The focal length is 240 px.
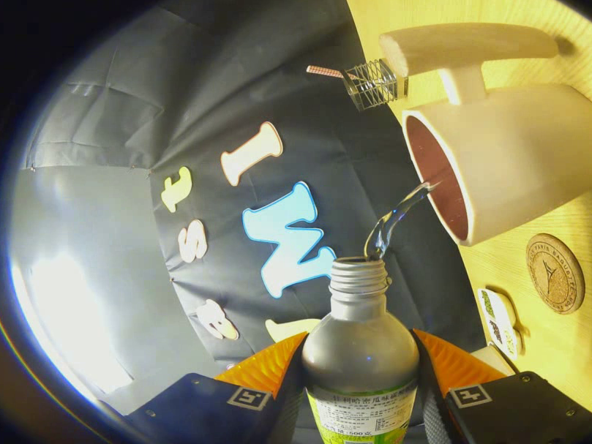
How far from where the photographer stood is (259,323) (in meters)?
0.826

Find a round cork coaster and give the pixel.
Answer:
(555, 273)

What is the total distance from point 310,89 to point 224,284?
0.893 meters

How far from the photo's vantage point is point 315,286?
0.705 meters

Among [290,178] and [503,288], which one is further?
[290,178]

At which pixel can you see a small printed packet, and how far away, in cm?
(500, 322), 23.6 cm

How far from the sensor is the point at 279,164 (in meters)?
0.783

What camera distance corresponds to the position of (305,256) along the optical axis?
72.2 centimetres

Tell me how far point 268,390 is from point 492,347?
53.9 cm

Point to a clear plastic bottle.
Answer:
(361, 352)

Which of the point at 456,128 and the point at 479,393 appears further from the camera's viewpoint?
the point at 456,128

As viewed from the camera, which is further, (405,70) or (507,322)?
(507,322)

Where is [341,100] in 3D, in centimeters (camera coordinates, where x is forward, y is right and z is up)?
(68.3, 11.7, 45.6)

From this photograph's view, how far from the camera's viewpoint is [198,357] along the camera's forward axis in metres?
1.091

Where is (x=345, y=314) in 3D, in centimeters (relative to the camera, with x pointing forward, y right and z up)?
(10.2, 2.1, -4.9)

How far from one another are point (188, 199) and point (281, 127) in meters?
0.563

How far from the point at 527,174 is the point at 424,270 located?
56.6 cm

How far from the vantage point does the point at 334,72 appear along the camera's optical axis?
0.329 meters

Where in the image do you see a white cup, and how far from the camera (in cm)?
(516, 158), 6.1 cm

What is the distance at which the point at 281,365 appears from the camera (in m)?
0.096

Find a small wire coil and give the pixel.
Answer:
[373, 83]

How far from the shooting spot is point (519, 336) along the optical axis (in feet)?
0.607
